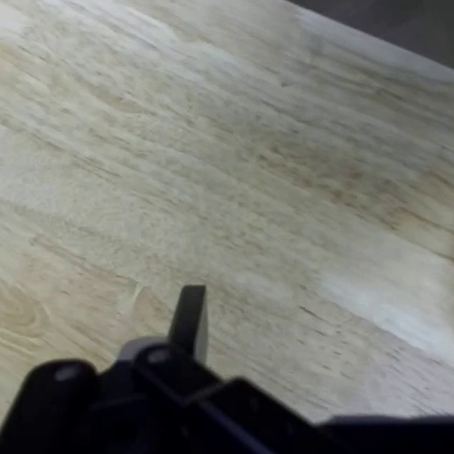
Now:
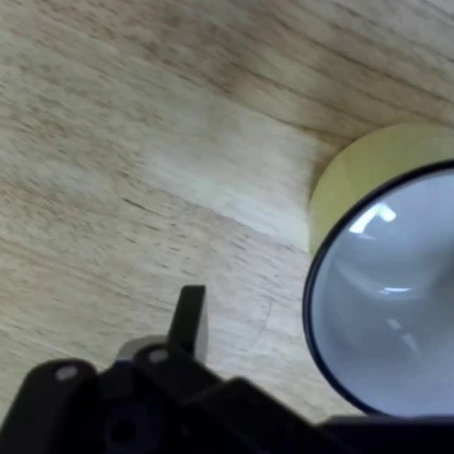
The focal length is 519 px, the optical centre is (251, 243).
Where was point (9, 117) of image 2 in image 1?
[223, 238]
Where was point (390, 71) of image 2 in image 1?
out of view
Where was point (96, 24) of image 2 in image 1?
[298, 176]
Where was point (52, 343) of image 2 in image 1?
hidden
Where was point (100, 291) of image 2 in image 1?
[268, 383]
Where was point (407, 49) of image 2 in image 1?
out of view
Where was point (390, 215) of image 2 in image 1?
out of view
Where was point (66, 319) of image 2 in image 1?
hidden
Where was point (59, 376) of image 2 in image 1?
on the gripper
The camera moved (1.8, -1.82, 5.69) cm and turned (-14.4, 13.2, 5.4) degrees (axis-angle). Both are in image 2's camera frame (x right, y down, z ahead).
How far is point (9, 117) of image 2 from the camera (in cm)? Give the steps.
Match in image 1: (223, 238)
Lens distortion: small
Without the rotation = (223, 238) rotated by (14.4, -13.2, -5.4) degrees = (89, 110)
Disparity in x = 89 - 9 = 80 px
Pixels from centre = 89 - 251 = -162 px
Depth = (focal length * move right - pixels from centre * move ahead) / disparity = (519 * 1.8 - (-162) * 5.69) / 80 = (934.2 - (-921.78)) / 80 = 1855.98 / 80 = 23.2 cm
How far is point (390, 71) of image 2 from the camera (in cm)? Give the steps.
Match in image 1: out of view, so can't triangulate
Depth by eye ~ 21.4 cm
